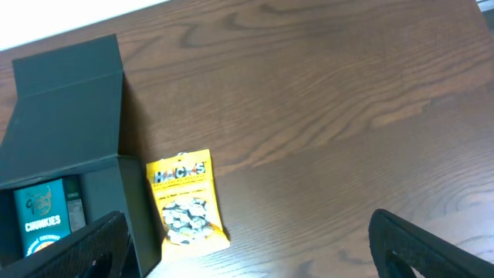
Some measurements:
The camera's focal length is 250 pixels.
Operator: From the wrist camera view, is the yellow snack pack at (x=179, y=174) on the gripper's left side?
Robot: Yep
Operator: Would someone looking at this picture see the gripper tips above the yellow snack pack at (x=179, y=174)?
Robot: Nope.
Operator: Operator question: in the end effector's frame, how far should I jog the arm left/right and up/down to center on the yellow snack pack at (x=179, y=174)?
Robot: It's 113 millimeters left and 164 millimeters down.
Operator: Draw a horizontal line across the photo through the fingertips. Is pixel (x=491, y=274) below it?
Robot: Yep.
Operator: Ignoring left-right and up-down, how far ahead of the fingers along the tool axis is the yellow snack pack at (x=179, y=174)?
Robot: 290 millimeters or so.
